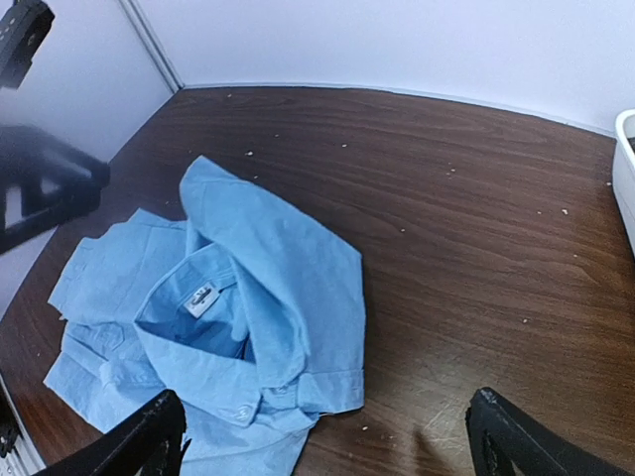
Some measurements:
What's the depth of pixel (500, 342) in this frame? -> About 24.4 cm
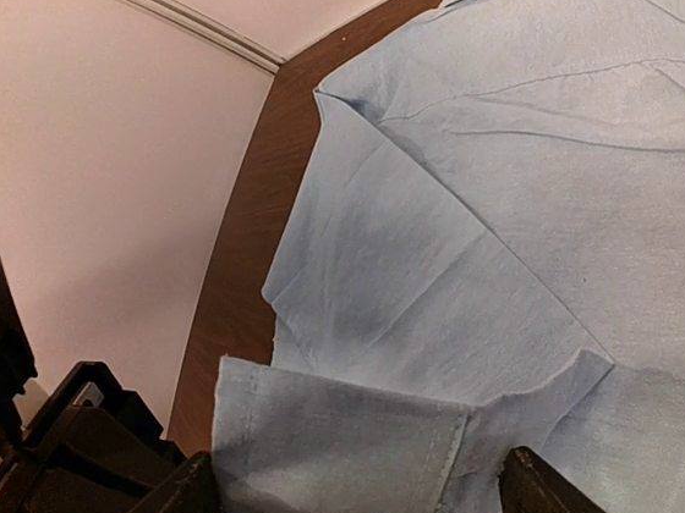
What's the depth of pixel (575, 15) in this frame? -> About 20.1 cm
